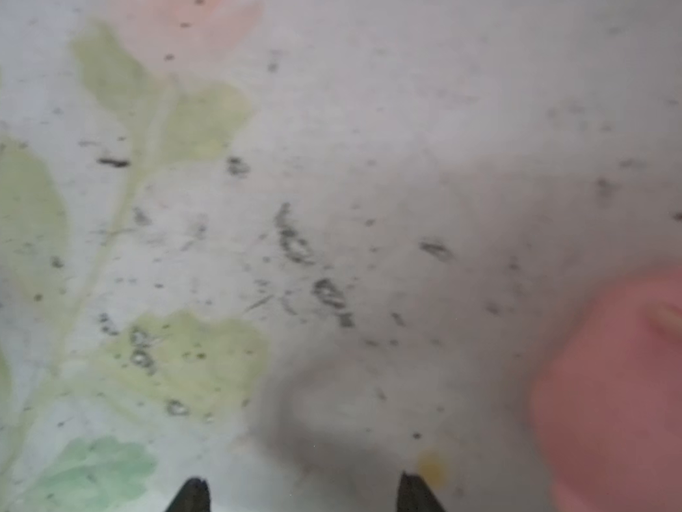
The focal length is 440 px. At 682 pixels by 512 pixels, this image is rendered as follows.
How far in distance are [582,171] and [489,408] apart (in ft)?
0.170

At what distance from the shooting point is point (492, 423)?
0.339 ft

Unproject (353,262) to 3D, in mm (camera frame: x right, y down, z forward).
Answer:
(2, 2, 104)

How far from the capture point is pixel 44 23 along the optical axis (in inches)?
4.36

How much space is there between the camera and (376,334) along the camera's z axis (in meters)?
0.105

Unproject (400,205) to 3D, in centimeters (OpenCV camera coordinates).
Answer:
(1.3, -1.1, 10.1)

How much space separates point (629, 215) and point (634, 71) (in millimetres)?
27

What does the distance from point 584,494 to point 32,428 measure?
14.8cm

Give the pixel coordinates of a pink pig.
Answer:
[669,393]

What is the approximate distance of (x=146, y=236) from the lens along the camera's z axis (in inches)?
4.42

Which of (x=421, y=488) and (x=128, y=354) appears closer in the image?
(x=421, y=488)

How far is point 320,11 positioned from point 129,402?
0.107 m

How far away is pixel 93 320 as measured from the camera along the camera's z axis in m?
0.117

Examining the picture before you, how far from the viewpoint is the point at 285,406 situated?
111mm

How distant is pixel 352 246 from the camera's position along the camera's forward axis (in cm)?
10.4

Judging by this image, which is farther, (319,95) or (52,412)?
(52,412)

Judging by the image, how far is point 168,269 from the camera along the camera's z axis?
4.42 inches
